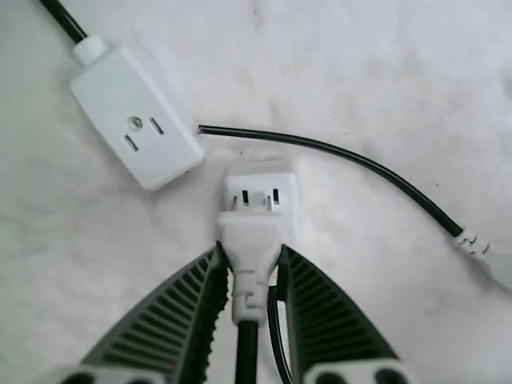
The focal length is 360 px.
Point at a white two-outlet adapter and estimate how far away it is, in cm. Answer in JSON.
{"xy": [138, 118], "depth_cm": 13.2}
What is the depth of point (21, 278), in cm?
18.1
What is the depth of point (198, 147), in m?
0.137
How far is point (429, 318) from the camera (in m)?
0.187
